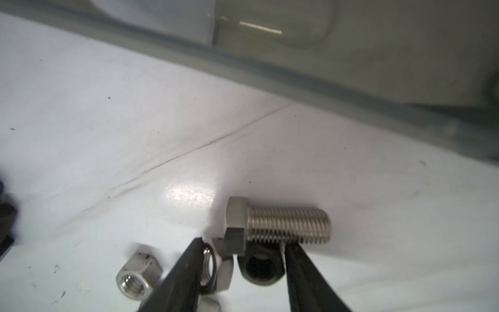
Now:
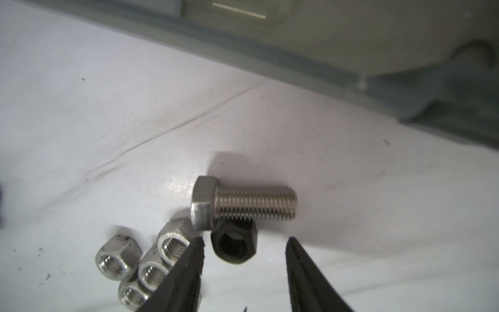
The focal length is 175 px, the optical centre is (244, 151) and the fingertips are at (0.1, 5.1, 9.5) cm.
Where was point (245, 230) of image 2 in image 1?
[273, 250]
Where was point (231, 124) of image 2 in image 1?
[260, 144]
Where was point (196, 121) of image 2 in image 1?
[224, 140]
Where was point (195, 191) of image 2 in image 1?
[228, 213]
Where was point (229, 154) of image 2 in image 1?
[257, 172]
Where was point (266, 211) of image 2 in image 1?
[299, 234]
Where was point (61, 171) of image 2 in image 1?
[82, 188]
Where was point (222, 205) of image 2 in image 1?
[255, 227]
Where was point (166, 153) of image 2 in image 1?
[192, 171]
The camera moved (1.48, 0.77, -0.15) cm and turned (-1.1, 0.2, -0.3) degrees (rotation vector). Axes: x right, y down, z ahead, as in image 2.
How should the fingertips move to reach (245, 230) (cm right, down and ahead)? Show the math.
In image 1: (273, 250)
Lens distortion: small
With the camera's turn undone = (273, 250) rotated by (1.1, -0.2, 0.3) degrees = (272, 246)
Parallax in x = 272 - 245 = 27 px
Pixels from centre = 272 - 244 = 28 px
Depth = (focal length × move right - pixels from centre × move ahead) / parallax = (175 × 1.48 - 28 × (-0.15)) / 27 = (259 - (-4.2)) / 27 = 263.2 / 27 = 9.7 cm
Right of the camera ≈ 0.0 cm
Down from the camera ≈ 4.1 cm
Offset = (right, down, depth) - fingertips = (0.0, 4.1, 9.7) - (0.1, 5.1, 9.5) = (-0.1, -1.0, 0.2) cm
If I closed now, would that point be between the fingertips? maybe
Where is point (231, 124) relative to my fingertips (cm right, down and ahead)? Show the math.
In image 1: (260, 144)
Lens distortion: small
With the camera's turn undone = (260, 144) rotated by (1.1, -0.2, 0.3) degrees = (259, 141)
Parallax in x = 259 - 231 = 28 px
Pixels from centre = 259 - 244 = 15 px
Depth = (focal length × move right - pixels from centre × move ahead) / parallax = (175 × 1.48 - 15 × (-0.15)) / 28 = (259 - (-2.25)) / 28 = 261.25 / 28 = 9.3 cm
Right of the camera = (x - centre x) × depth / focal length = (231 - 244) × 9.3 / 175 = -0.7 cm
Down from the camera = (y - centre y) × depth / focal length = (124 - 151) × 9.3 / 175 = -1.4 cm
Offset = (right, down, depth) - fingertips = (-0.7, -1.4, 9.3) - (0.1, 5.1, 9.5) = (-0.8, -6.5, -0.2) cm
If I closed now, would that point be between the fingertips? no
